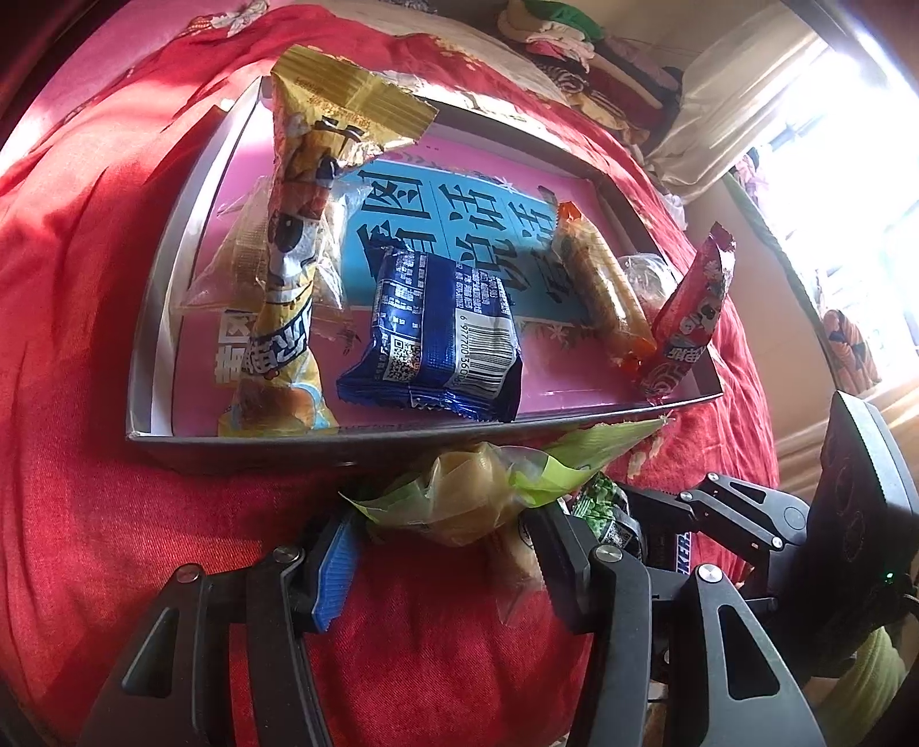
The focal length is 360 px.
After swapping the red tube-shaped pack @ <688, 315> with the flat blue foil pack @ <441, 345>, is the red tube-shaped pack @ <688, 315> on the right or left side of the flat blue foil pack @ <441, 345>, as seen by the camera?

left

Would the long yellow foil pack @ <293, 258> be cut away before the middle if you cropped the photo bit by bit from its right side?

no

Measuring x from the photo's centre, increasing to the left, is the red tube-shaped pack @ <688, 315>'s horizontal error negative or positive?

negative

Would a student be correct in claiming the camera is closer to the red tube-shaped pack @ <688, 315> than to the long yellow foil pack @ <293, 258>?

no

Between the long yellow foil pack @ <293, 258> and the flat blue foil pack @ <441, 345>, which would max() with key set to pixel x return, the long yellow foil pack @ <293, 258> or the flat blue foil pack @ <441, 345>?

the flat blue foil pack

